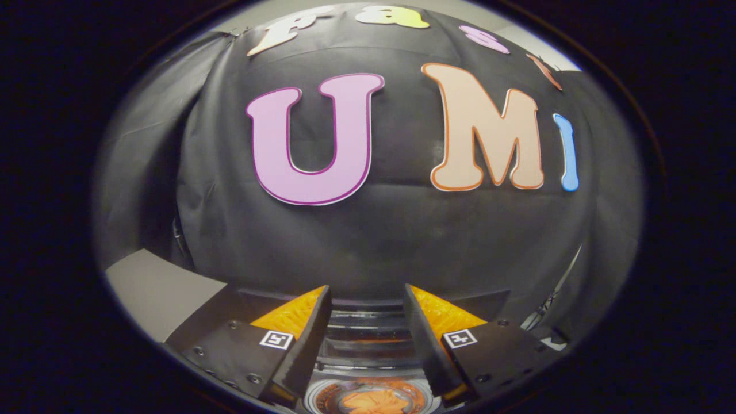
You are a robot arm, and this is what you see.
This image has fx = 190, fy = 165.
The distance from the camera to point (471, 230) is 346mm.
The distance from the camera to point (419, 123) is 292mm.
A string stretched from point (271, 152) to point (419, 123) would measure 298mm.
